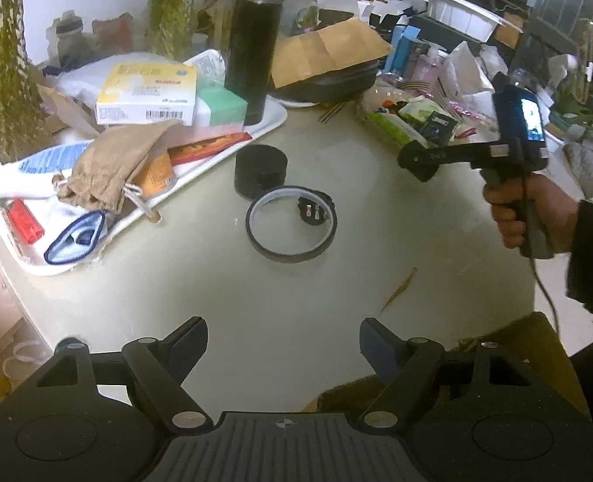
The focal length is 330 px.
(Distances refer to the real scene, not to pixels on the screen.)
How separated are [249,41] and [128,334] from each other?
0.37 metres

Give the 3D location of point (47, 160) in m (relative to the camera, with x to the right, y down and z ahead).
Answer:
(-0.276, -0.093, 0.276)

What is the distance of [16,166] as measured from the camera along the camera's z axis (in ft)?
0.85

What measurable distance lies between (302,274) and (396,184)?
21.6 centimetres

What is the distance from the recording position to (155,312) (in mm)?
252

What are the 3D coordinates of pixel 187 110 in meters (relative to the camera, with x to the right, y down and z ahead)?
(-0.114, -0.139, 0.312)

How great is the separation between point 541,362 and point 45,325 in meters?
0.45

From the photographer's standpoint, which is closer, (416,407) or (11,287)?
(416,407)

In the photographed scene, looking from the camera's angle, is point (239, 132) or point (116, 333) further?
point (239, 132)

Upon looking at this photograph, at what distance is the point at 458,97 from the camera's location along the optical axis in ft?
2.16

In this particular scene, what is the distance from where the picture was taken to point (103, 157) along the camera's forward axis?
254mm

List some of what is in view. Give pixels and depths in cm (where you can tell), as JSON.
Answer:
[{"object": "tall black flask", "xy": [254, 39], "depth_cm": 36.1}, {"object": "cardboard box", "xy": [540, 338], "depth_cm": 22.7}, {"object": "white tray", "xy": [276, 118], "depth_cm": 46.9}, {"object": "tape ring", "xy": [291, 227]}, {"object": "black round jar", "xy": [261, 172], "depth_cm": 33.2}]

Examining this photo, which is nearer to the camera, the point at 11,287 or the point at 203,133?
the point at 11,287

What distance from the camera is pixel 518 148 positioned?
25.2 centimetres

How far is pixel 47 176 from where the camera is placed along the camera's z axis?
0.27 meters

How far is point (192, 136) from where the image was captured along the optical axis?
37.1 centimetres

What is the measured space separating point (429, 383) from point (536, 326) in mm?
247

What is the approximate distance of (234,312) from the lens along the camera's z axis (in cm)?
26.7
